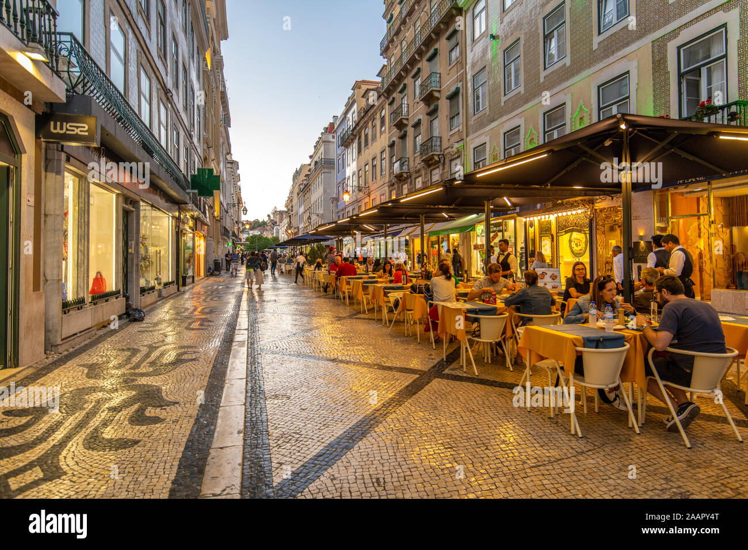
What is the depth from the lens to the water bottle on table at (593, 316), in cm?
476.2
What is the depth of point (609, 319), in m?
4.457
